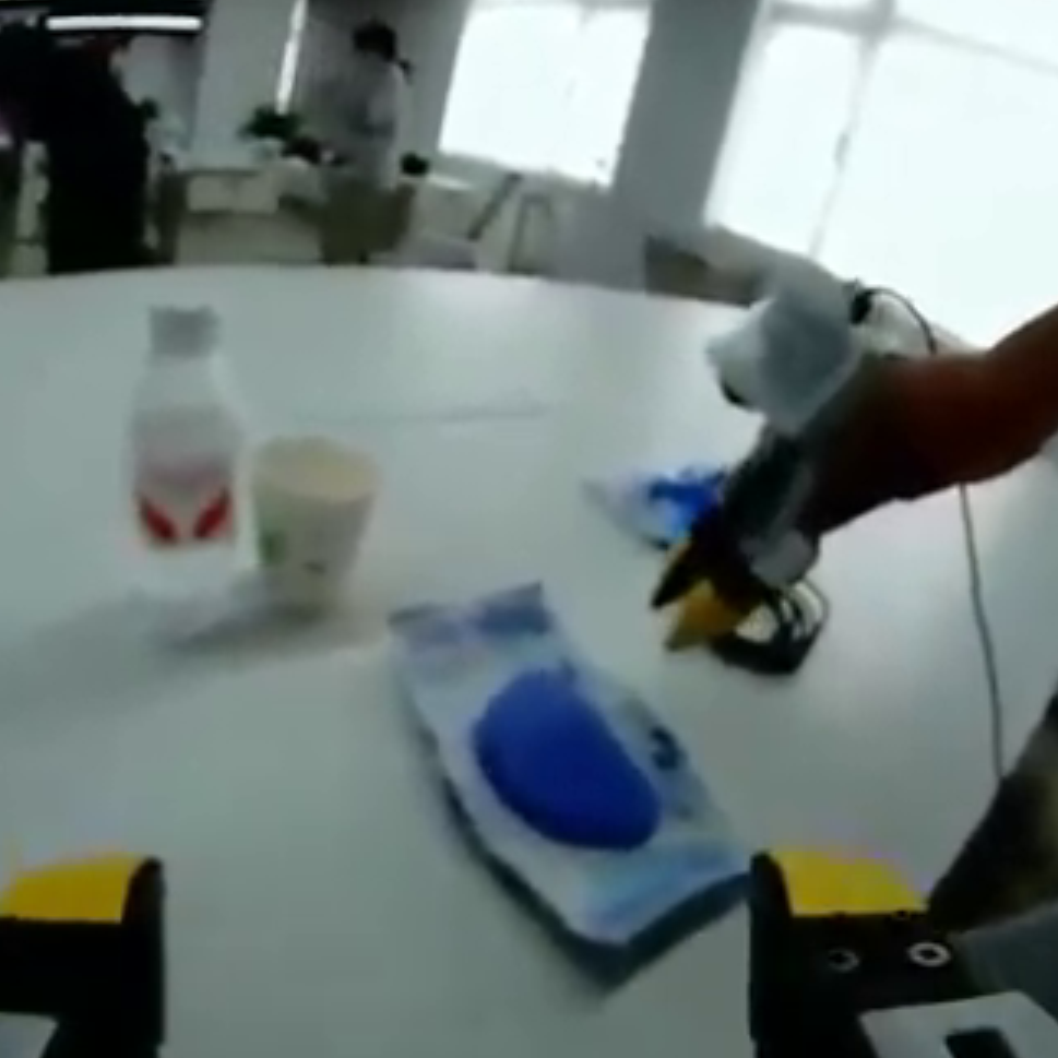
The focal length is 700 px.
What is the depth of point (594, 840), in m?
0.293
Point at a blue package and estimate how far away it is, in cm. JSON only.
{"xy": [627, 905], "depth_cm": 25.7}
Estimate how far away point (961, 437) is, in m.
0.262
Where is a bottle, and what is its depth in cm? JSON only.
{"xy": [185, 430], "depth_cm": 29.1}
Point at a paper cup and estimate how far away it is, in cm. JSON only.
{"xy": [316, 483], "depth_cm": 35.7}
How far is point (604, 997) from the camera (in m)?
0.238
